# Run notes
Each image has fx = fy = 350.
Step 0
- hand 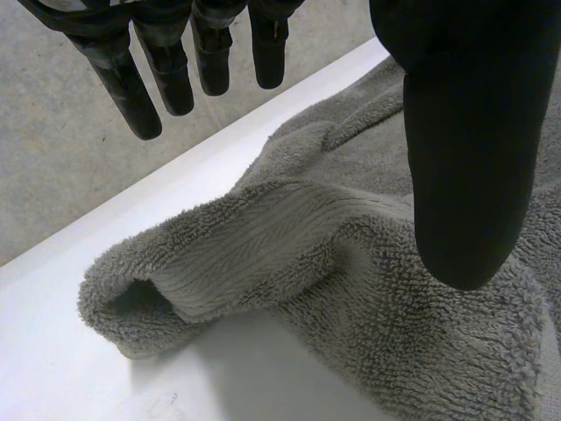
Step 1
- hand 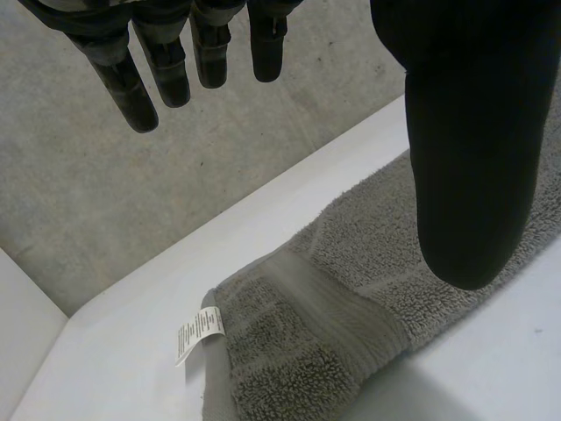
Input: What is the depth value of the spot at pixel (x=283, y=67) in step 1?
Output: 0.659 metres
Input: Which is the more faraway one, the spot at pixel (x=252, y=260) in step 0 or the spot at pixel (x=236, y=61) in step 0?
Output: the spot at pixel (x=236, y=61) in step 0
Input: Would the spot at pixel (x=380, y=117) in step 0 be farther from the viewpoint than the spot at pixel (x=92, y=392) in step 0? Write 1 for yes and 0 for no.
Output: 1
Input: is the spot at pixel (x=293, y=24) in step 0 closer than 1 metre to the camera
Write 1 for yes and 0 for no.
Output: 1
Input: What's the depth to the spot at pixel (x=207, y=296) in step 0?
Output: 0.172 metres
